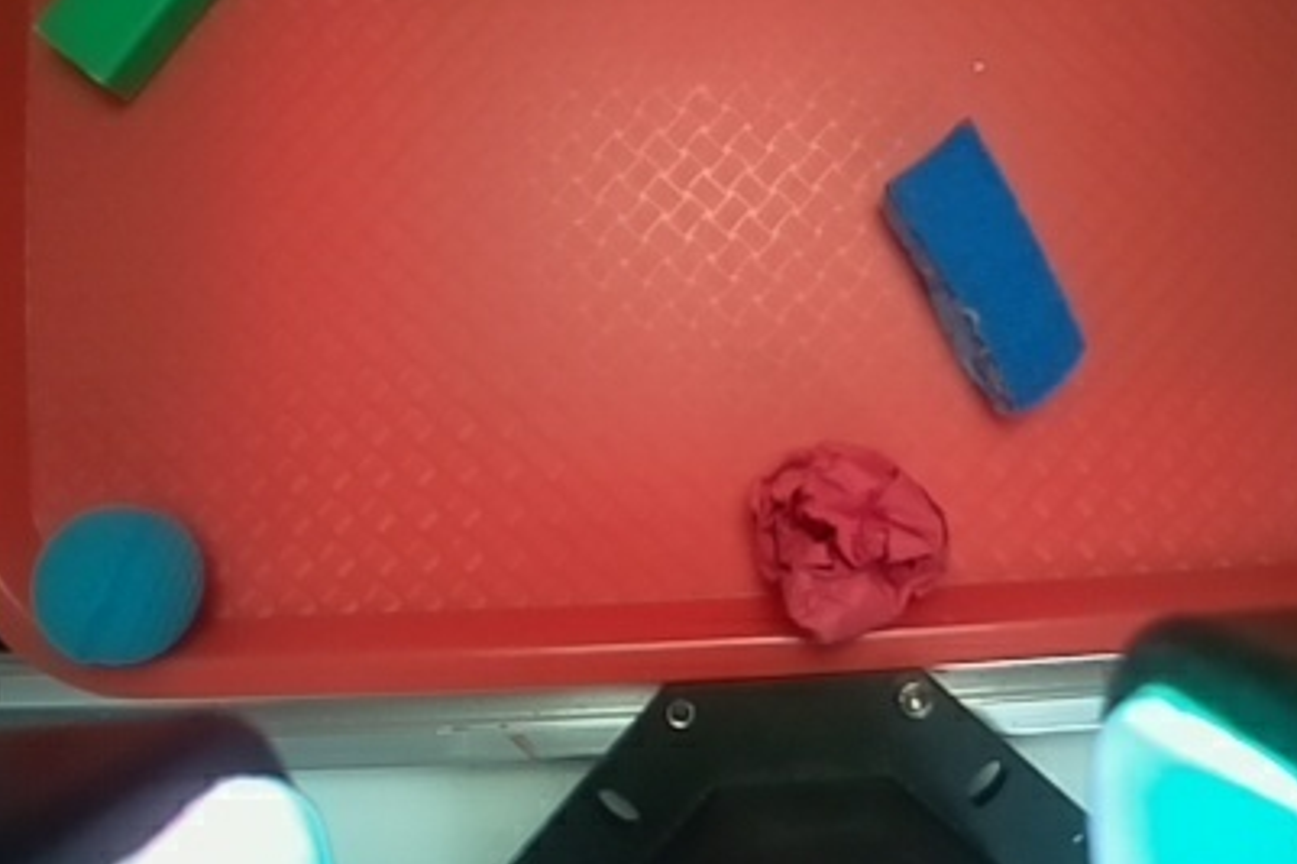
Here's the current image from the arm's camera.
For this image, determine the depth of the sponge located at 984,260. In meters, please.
0.281 meters
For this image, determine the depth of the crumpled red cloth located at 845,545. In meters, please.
0.261 meters
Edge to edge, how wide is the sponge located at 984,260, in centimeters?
3.2 centimeters
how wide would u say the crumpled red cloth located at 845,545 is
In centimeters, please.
4.7 centimeters
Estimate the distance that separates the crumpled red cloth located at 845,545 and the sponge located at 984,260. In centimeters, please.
8.4 centimeters
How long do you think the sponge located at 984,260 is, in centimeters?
7.2 centimeters
